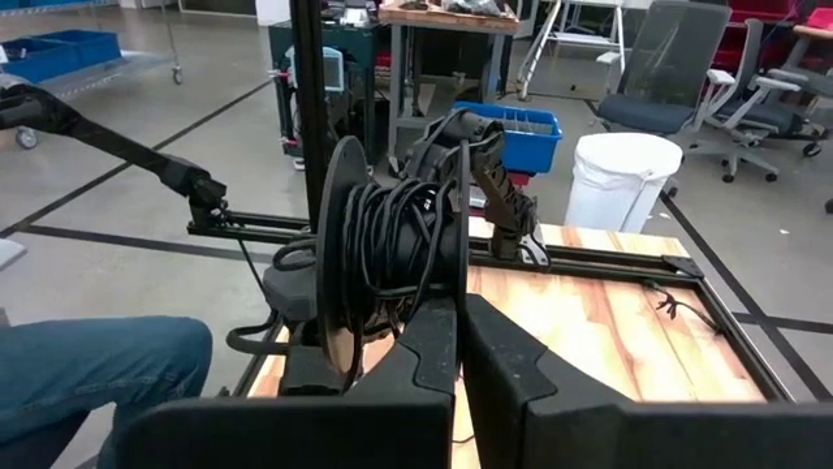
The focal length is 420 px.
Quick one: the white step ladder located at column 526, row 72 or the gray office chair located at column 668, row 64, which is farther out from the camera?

the white step ladder

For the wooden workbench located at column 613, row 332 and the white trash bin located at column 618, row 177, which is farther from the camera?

the white trash bin

